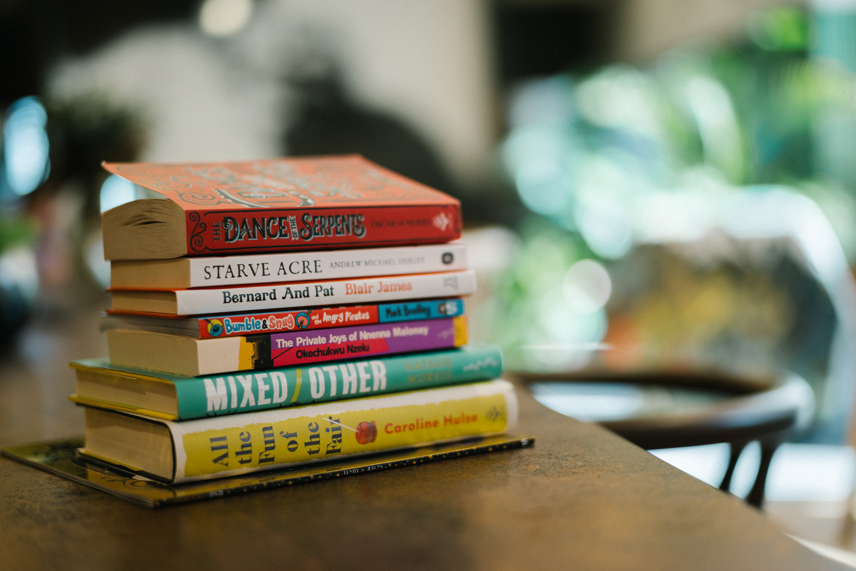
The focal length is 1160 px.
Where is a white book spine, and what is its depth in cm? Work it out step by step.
Location: (324, 293)
Opposite edges: (178, 303), (473, 283)
Apparent span = √((473 - 178)² + (303 - 283)²) = 296 px
Actual span ≈ 17.6 cm
Distance = focal length · actual span / apparent span = 1160 · 17.6 / 296 = 69.0 cm
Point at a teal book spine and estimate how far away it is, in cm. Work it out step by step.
Location: (326, 381)
Opposite edges: (83, 363), (500, 363)
Apparent span = 500 - 83 = 417 px
Actual span ≈ 24.5 cm
Distance = focal length · actual span / apparent span = 1160 · 24.5 / 417 = 68.2 cm
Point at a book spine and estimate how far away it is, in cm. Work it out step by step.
Location: (339, 429)
Opposite edges: (177, 452), (516, 404)
Apparent span = √((516 - 177)² + (452 - 404)²) = 342 px
Actual span ≈ 19.9 cm
Distance = focal length · actual span / apparent span = 1160 · 19.9 / 342 = 67.5 cm
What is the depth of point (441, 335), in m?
0.73
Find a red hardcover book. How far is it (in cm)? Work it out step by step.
Location: (274, 208)
Opposite edges: (105, 213), (459, 203)
Apparent span = √((459 - 105)² + (213 - 203)²) = 354 px
Actual span ≈ 21.4 cm
Distance = focal length · actual span / apparent span = 1160 · 21.4 / 354 = 70.1 cm
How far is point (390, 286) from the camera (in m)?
0.71
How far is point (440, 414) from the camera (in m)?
0.71
